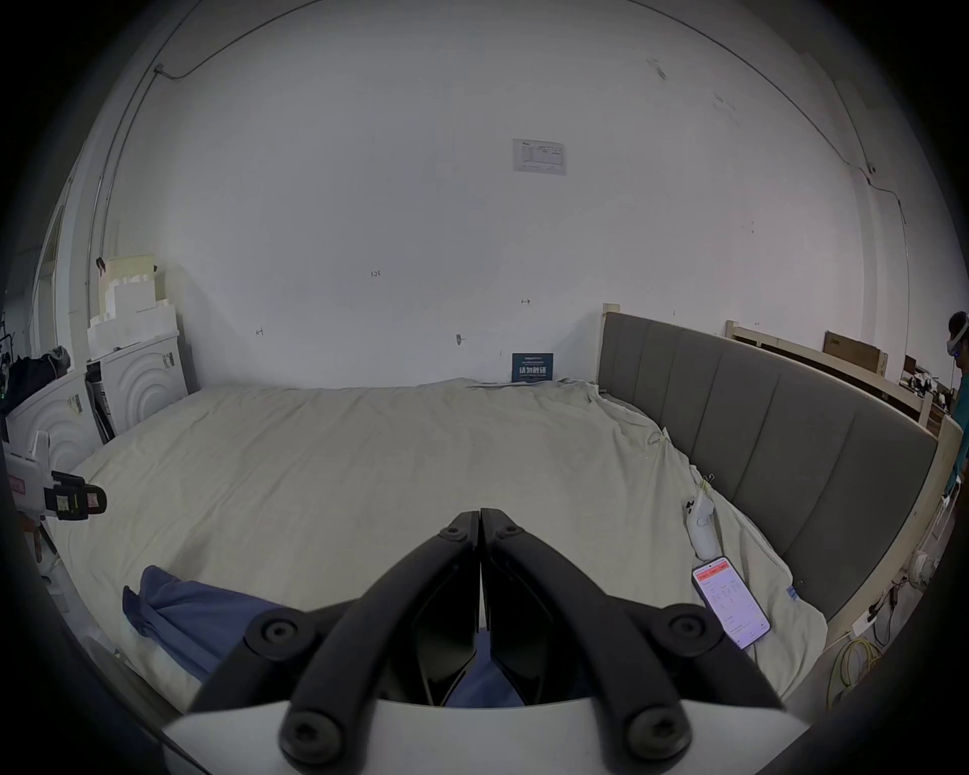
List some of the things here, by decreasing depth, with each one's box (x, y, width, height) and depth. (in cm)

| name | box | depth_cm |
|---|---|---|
| dark blue sign | [512, 353, 41, 29] | 120.6 |
| white paper notice | [513, 139, 53, 36] | 91.1 |
| white handheld device | [686, 486, 35, 75] | 35.5 |

